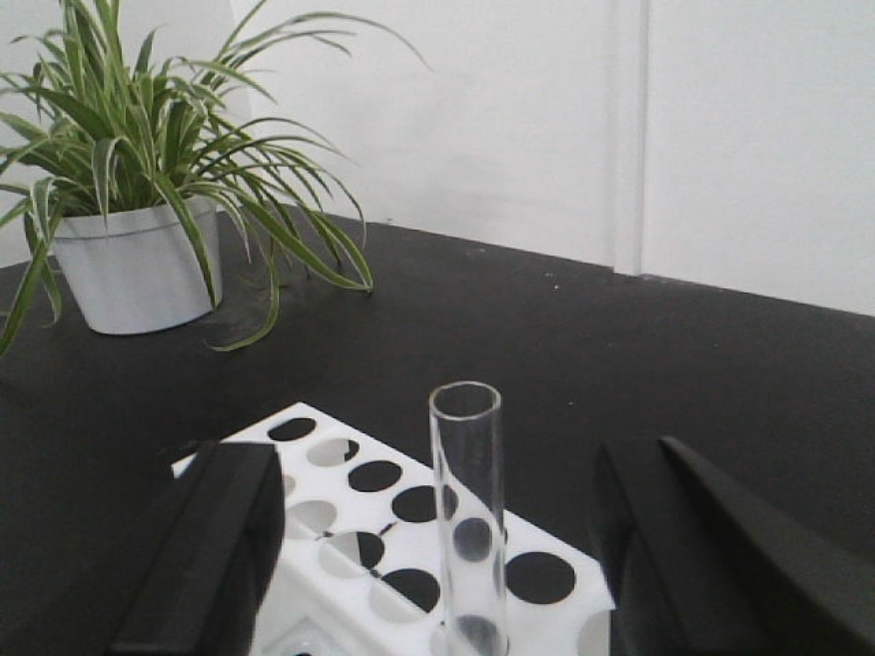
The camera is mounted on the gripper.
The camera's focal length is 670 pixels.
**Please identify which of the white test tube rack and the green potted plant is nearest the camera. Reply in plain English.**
Between the green potted plant and the white test tube rack, the nearer to the camera turns out to be the white test tube rack.

